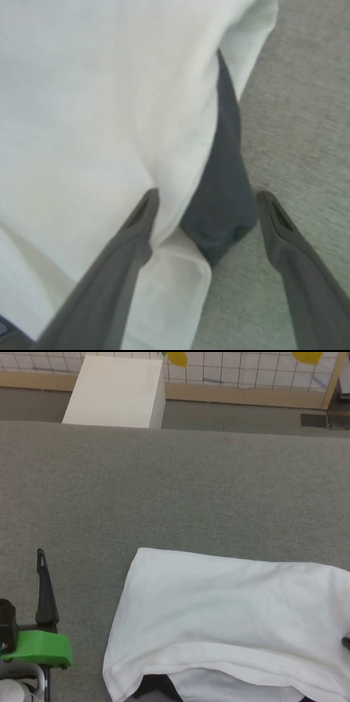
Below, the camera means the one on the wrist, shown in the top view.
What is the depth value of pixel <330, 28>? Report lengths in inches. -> 3.3 in.
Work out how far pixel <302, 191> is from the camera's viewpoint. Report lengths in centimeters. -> 9.0 cm.
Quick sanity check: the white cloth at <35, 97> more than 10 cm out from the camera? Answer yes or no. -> Yes.
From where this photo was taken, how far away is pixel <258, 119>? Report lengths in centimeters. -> 9.3 cm.
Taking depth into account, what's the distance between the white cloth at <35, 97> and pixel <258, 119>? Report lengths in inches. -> 4.4 in.
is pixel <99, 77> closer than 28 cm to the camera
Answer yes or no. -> Yes.
